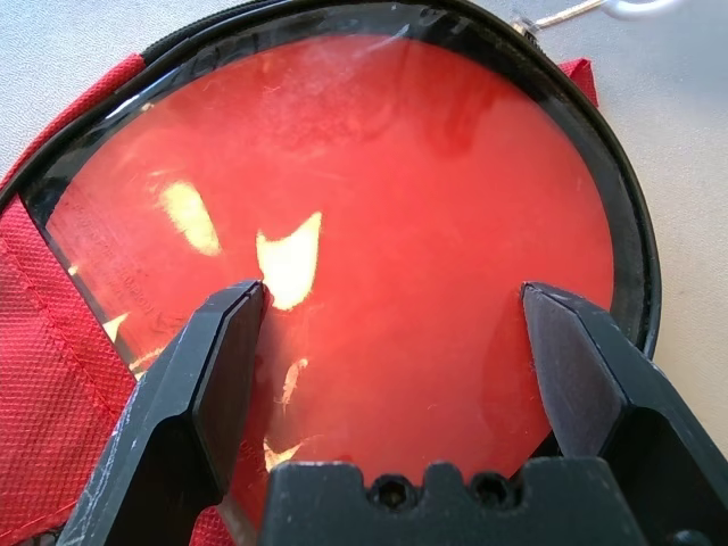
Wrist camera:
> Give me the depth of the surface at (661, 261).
Roughly 13.4 cm
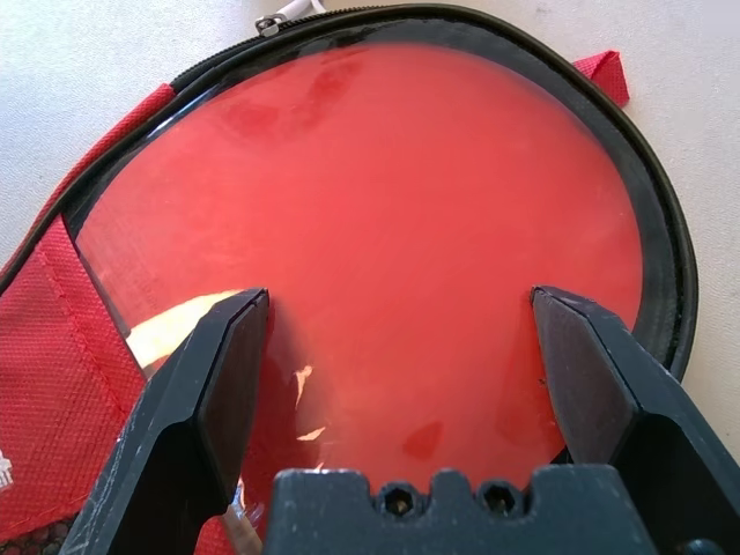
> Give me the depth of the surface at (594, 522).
Roughly 5.5 cm
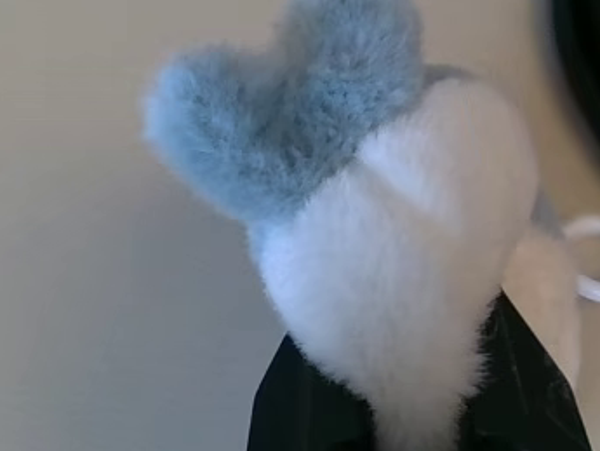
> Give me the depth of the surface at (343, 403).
Roughly 8.7 cm
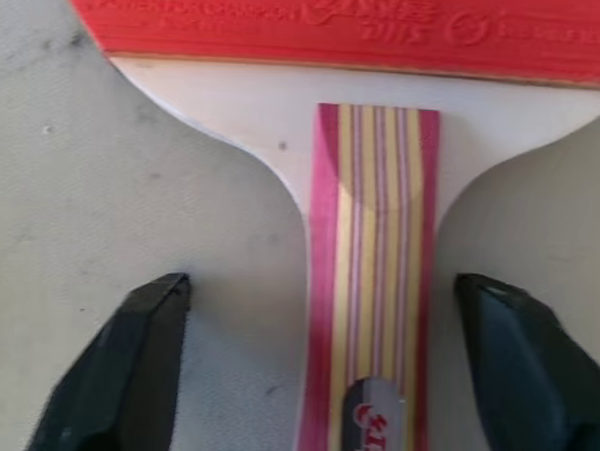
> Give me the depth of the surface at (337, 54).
Roughly 10.8 cm
